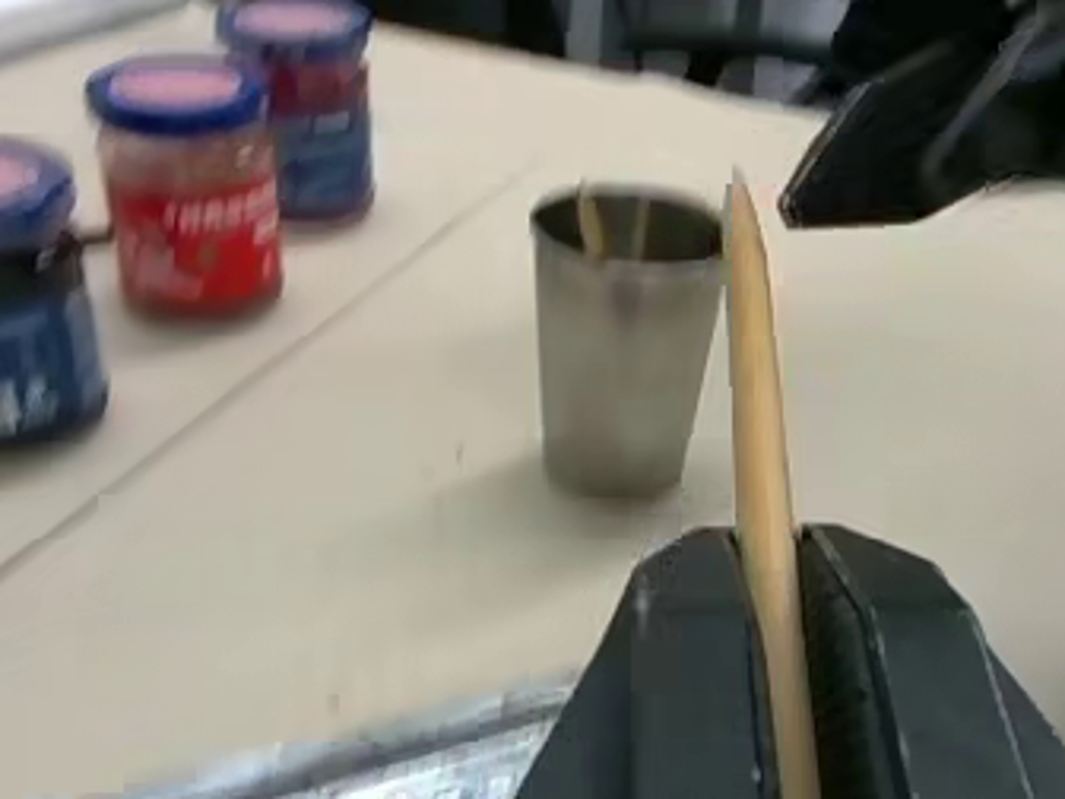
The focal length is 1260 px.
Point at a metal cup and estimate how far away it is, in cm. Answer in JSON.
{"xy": [629, 315], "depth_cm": 36.1}
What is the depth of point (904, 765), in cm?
6.6
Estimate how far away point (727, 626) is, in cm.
7.6
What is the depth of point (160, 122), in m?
0.432
